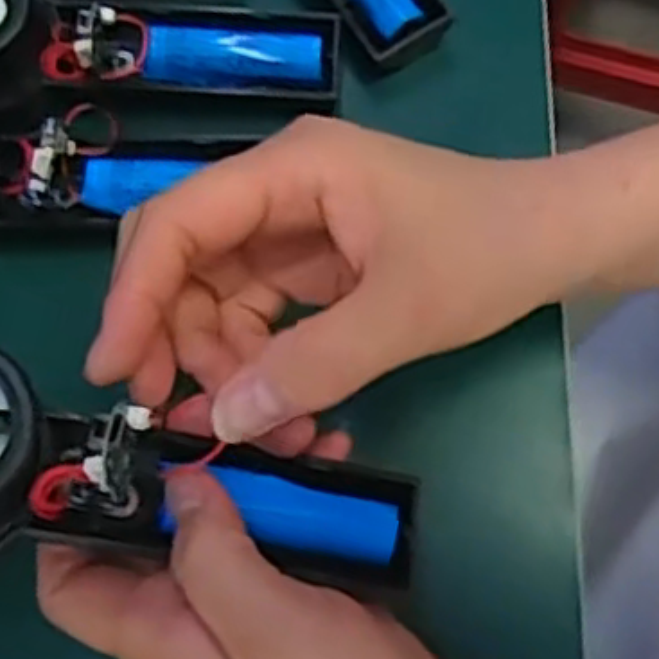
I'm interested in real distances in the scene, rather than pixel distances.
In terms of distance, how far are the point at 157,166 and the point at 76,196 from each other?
3.2cm

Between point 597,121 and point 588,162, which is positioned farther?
point 597,121

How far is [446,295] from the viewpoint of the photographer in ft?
0.927

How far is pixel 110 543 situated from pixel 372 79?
22.2 centimetres

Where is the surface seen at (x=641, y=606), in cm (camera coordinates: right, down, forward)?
(11.6, 10.3, 40.5)

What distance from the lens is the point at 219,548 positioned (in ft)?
0.893

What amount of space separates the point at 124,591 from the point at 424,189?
0.131 meters

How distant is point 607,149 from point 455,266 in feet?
0.259

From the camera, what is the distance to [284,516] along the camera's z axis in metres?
0.308

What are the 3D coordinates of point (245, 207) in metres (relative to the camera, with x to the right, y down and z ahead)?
(-0.022, -0.031, 0.283)

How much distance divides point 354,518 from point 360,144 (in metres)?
0.105

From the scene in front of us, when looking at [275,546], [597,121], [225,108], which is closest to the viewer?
[275,546]

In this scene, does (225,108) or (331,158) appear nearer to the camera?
(331,158)

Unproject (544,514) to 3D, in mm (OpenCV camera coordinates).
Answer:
(76, 65, 383)

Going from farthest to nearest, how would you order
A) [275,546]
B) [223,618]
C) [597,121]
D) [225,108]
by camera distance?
[597,121] > [225,108] > [275,546] > [223,618]

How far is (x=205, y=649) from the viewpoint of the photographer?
0.265 metres

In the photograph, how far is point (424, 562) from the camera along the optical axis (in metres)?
0.415

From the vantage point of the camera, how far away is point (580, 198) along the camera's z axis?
0.992 feet

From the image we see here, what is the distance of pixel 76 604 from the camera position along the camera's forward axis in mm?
291

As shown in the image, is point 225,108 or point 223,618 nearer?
point 223,618

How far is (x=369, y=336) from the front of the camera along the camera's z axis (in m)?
0.276

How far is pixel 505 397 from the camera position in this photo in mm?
394

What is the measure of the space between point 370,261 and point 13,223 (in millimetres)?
172
